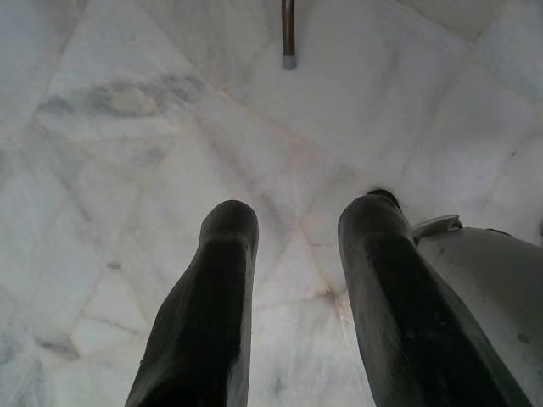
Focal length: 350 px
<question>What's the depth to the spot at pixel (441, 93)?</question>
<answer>57.3 cm</answer>
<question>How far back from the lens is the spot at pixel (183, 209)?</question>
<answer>66.7 cm</answer>
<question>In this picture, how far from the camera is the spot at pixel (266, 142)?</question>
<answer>62.6 cm</answer>
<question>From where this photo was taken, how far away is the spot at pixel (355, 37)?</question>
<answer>58.7 cm</answer>
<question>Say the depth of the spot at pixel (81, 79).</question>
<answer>68.9 cm</answer>
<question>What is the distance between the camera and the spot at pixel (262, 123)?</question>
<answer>62.4 cm</answer>
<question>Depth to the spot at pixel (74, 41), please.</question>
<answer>68.7 cm</answer>
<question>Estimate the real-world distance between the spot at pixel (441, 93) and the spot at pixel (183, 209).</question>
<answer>50.2 cm</answer>
